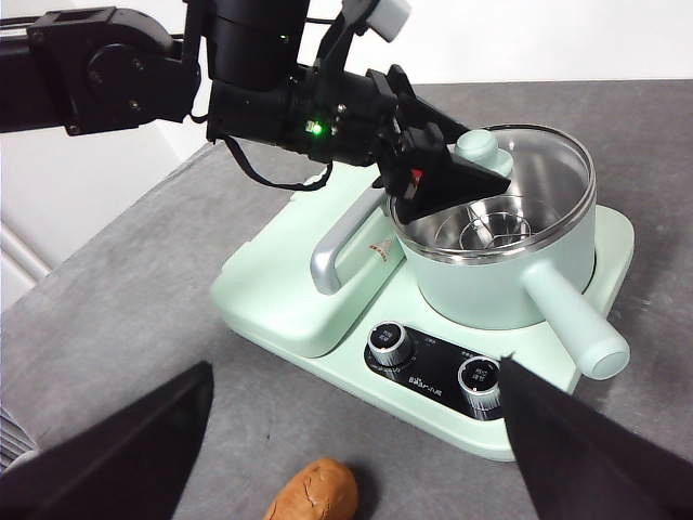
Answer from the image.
How far should the hand move laterally to line up with the knob at (388, 340)? A rough figure will do. Answer: Should be 3cm to the right.
how far is the knob at (388, 340) in front of gripper along the direction its pointing
A rough figure will do. Answer: Roughly 24cm.
Along the hand's own axes, what displacement gets it to the potato? A rough figure will do. Answer: The move is 3cm to the left, 22cm down and 17cm forward.
